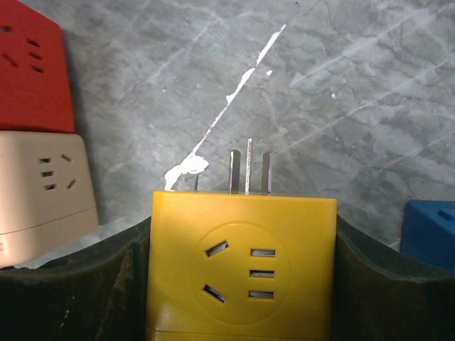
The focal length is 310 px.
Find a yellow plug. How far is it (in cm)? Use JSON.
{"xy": [242, 246], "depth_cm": 9.4}
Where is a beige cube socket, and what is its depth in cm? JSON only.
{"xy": [25, 211], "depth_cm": 13.0}
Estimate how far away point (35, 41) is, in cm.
14.8
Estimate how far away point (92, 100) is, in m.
0.175
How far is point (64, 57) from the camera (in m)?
0.166
